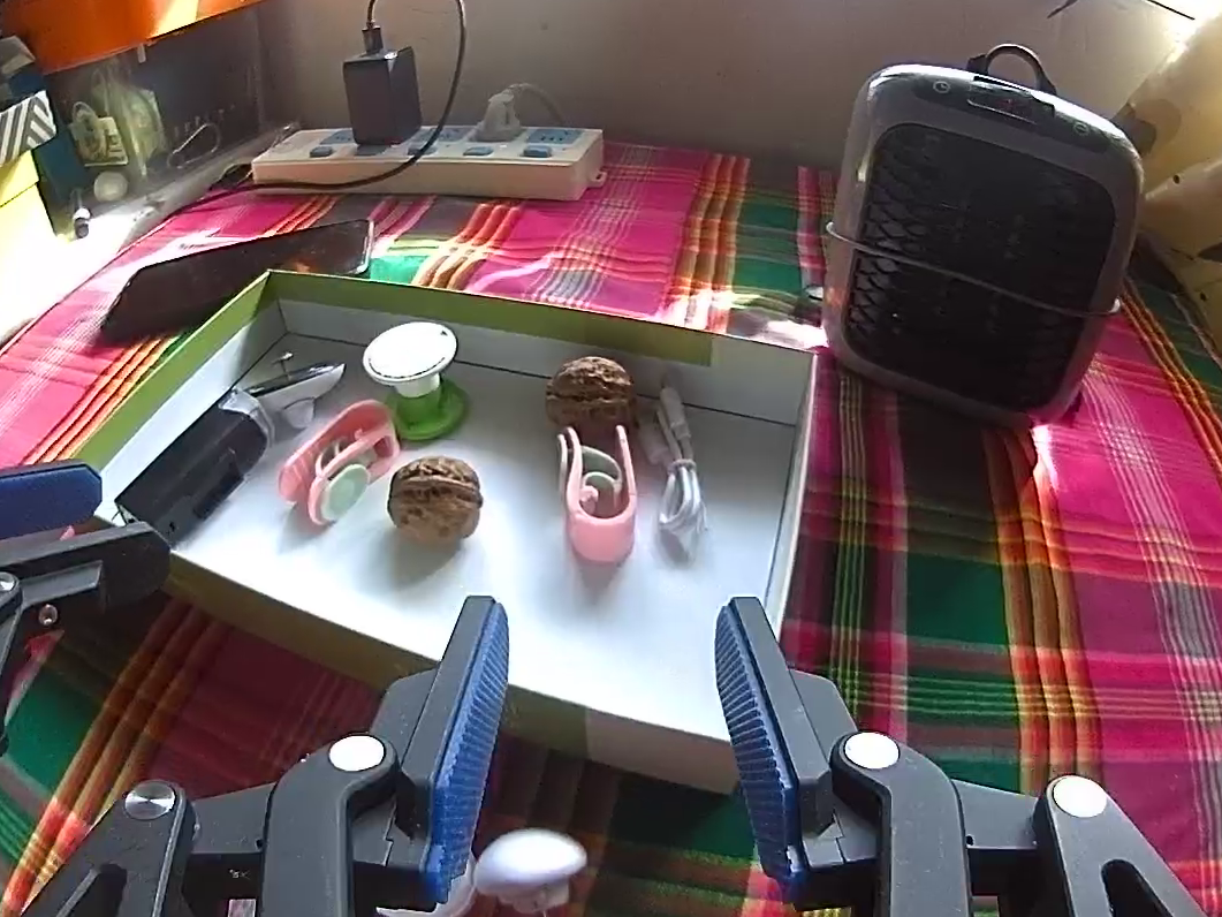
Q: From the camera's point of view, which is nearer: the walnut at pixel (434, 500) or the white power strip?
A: walnut
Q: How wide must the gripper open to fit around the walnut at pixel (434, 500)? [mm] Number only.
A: 30
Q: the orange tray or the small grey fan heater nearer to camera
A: small grey fan heater
